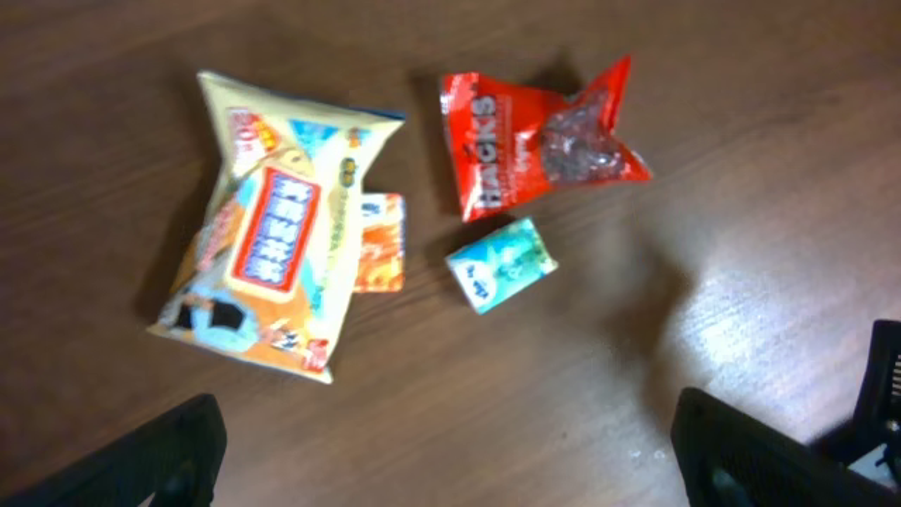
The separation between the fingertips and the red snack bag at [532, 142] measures 28 cm.
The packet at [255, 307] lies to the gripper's left.
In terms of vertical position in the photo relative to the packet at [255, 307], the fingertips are further down.
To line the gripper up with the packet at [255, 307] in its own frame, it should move 14 cm left and 10 cm down.
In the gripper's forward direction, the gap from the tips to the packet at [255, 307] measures 20 cm.
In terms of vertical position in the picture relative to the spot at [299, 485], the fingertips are further up.
